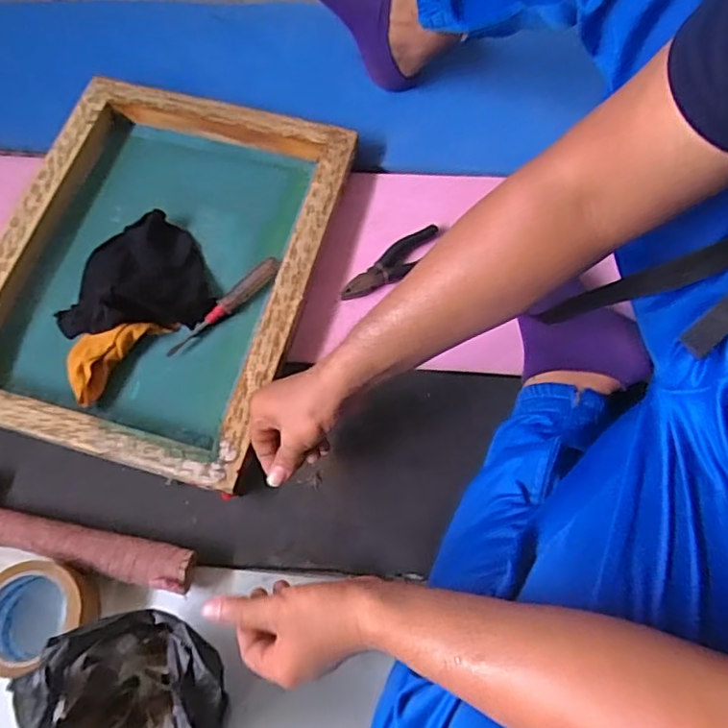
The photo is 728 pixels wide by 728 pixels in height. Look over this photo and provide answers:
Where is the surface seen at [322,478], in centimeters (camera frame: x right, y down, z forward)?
(-4.5, 12.4, 63.8)

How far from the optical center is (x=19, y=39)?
0.856 metres

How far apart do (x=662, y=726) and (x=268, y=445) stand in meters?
0.374

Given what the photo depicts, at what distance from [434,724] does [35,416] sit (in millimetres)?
488

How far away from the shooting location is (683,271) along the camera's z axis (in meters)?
0.488

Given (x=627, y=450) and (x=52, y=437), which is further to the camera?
(x=52, y=437)

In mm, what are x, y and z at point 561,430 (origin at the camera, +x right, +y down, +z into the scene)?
(189, 64, 568)

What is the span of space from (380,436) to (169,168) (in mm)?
443

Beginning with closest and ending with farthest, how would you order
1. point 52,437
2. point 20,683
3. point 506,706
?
point 506,706 < point 20,683 < point 52,437

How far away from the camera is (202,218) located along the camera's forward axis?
743mm

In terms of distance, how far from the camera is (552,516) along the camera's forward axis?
50.3 cm

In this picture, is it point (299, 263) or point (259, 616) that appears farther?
point (299, 263)

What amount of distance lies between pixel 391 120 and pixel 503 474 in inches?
19.68

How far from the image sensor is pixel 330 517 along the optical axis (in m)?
0.628

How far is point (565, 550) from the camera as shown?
0.481m

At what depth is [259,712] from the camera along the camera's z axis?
56.6cm

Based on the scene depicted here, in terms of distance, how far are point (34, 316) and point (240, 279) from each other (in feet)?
0.791

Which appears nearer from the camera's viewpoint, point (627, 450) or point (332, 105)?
point (627, 450)

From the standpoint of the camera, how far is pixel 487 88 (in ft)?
2.466

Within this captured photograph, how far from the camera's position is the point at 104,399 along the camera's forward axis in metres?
0.663

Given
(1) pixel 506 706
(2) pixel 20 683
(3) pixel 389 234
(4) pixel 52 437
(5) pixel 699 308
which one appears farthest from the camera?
(3) pixel 389 234

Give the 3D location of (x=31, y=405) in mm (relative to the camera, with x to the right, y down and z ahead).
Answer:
(-353, 44, 629)

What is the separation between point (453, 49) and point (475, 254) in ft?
1.408
